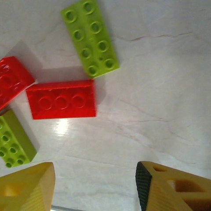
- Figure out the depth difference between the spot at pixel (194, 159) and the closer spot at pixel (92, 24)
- 6.0 cm
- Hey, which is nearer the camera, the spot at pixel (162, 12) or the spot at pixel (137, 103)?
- The spot at pixel (162, 12)
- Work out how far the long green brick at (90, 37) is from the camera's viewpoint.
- 14.8 cm
